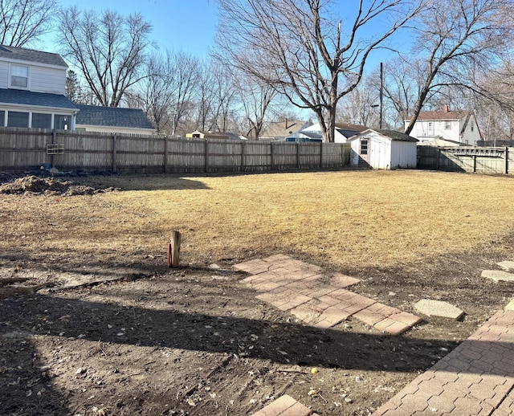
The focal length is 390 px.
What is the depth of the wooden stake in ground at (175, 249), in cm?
410.5
